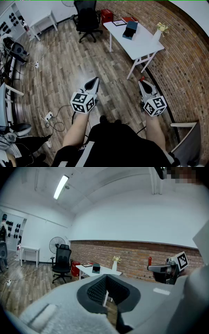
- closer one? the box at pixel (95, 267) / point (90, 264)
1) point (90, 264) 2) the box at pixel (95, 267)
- 2) the box at pixel (95, 267)
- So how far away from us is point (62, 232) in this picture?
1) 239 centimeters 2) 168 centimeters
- 1) 239 centimeters
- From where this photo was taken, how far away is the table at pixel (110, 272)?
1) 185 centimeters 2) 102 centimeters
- 2) 102 centimeters
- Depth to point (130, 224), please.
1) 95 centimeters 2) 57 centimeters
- 1) 95 centimeters
